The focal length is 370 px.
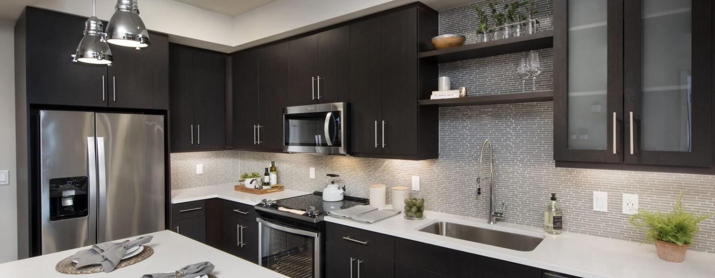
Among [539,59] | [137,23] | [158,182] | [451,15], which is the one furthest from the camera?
[158,182]

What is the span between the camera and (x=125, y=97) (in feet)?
9.84

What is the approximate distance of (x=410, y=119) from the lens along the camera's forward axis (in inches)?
98.5

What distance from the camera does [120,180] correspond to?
114 inches

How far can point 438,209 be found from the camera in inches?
107

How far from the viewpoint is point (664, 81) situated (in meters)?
1.63

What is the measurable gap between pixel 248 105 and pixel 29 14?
175 centimetres

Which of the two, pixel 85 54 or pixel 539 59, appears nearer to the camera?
pixel 85 54

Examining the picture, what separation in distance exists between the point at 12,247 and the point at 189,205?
1.26 meters

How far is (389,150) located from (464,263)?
93 centimetres

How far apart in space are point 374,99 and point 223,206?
6.35 feet

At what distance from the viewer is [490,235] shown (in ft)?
7.70

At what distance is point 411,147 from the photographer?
98.9 inches

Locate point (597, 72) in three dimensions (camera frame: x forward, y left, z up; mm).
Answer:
(1785, -1149, 317)

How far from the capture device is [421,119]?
2508 mm

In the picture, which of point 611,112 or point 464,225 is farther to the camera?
point 464,225

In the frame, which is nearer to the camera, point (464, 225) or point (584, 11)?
point (584, 11)

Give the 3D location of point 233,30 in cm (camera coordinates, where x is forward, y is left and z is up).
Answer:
(374, 126, 111)

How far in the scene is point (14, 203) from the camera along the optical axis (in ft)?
9.34

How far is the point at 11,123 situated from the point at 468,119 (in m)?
3.43

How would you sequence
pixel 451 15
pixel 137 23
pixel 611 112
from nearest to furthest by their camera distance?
pixel 137 23, pixel 611 112, pixel 451 15

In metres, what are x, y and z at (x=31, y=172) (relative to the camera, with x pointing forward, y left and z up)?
(2.53, 2.23, -0.23)

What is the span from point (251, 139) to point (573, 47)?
2.87 metres
